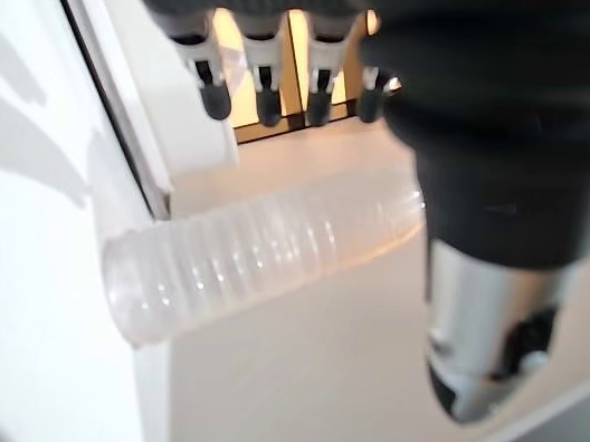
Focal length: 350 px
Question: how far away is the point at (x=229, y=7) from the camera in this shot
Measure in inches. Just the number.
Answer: 3.1

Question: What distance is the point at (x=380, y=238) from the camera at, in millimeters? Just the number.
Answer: 167

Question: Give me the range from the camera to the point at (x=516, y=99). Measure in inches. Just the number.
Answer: 1.9

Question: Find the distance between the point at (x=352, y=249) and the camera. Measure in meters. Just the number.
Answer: 0.164

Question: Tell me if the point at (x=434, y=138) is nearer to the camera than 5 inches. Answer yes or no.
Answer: yes

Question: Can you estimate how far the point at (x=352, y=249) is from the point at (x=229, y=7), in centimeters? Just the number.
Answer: 11.2

